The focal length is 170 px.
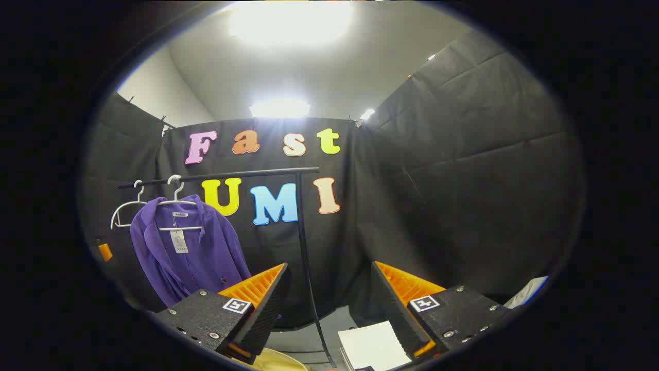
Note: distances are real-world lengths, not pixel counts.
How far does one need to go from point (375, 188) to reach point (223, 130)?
1.41 meters

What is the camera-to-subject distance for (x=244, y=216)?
1069 millimetres

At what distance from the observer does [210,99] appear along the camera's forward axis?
207.1 cm

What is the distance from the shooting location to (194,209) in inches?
16.57

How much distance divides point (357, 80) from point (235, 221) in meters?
2.94

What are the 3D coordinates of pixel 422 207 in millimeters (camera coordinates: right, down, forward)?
(451, 101, 712)

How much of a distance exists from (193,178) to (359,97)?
337.1 centimetres

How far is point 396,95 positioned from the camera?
819 mm

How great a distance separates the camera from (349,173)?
1.36 meters

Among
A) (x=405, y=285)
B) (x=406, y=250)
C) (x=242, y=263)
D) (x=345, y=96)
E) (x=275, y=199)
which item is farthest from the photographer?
(x=345, y=96)

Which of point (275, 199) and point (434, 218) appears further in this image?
point (275, 199)

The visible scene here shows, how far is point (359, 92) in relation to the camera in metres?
2.64

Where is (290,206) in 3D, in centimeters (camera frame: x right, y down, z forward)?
(-29.3, 13.8, 117.1)

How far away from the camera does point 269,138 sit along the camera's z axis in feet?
4.16

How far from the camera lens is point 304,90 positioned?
8.183ft

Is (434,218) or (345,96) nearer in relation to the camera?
(434,218)

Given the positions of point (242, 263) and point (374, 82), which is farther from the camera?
point (374, 82)

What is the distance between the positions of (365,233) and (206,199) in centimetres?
123.1

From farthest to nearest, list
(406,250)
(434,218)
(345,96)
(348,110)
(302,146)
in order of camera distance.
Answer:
1. (348,110)
2. (345,96)
3. (302,146)
4. (406,250)
5. (434,218)

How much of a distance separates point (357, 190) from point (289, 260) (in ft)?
2.61

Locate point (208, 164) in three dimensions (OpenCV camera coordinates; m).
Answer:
(-0.991, -0.237, 1.069)

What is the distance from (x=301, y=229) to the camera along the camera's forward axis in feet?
1.44

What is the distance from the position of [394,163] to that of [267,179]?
0.90 metres
